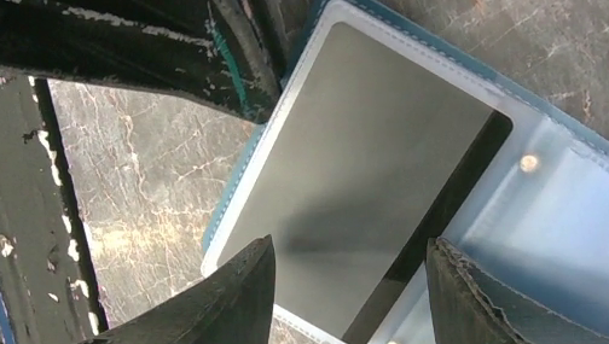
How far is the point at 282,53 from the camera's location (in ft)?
0.524

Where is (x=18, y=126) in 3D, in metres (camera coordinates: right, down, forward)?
(-0.121, -0.019, 0.235)

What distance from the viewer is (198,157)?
194 mm

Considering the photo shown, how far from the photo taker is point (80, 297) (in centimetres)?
23.8

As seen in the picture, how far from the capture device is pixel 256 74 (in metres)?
0.141

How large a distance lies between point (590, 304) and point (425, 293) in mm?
45

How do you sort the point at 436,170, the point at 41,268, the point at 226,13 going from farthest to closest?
the point at 41,268 > the point at 436,170 > the point at 226,13

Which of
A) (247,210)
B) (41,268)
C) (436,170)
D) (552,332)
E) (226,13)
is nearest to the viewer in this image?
(552,332)

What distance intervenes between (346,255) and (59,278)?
15.1cm

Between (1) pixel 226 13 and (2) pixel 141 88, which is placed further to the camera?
(2) pixel 141 88

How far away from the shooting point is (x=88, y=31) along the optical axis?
12.6 cm

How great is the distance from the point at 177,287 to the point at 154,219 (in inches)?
1.13

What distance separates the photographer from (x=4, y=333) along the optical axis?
26.5 cm

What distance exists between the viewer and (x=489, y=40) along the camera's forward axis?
0.459ft

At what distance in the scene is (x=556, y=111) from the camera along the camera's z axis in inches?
5.30

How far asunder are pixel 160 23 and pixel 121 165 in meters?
0.099

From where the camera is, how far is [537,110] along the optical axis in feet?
0.440

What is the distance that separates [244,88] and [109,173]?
0.315 feet

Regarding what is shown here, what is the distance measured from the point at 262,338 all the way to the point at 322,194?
0.146 ft

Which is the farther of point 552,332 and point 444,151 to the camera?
point 444,151

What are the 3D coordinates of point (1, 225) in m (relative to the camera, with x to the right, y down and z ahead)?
(-0.138, 0.025, 0.253)

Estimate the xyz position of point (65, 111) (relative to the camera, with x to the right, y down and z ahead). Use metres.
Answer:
(-0.096, -0.024, 0.222)

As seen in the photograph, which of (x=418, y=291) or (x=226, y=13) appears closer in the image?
(x=226, y=13)
